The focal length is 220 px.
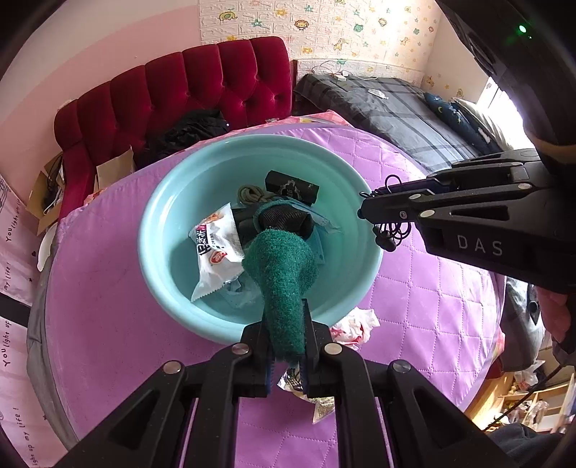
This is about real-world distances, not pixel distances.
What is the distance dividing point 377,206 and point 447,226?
6.8cm

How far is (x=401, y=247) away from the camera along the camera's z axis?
0.313 meters

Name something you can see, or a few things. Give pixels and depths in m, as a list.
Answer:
- teal basin [173,202]: 0.253 m

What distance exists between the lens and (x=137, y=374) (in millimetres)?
211

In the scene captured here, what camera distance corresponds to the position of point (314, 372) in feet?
0.219

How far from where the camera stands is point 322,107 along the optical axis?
1064 mm

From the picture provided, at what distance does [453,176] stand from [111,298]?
41.4 centimetres

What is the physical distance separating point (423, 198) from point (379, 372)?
8.8cm

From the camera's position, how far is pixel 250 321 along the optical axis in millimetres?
241

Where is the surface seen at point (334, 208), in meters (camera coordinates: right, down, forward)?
(0.069, -0.055, 0.291)

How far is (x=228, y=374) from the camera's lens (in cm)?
6.1

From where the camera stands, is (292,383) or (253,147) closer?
(292,383)

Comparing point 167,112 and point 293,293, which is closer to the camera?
point 293,293

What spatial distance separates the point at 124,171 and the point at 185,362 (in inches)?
36.11

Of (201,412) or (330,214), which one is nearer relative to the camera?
(201,412)

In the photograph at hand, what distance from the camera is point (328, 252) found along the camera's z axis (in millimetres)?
299

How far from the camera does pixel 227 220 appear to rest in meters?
0.262

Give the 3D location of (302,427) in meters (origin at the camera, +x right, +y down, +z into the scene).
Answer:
(0.023, 0.215, 0.203)
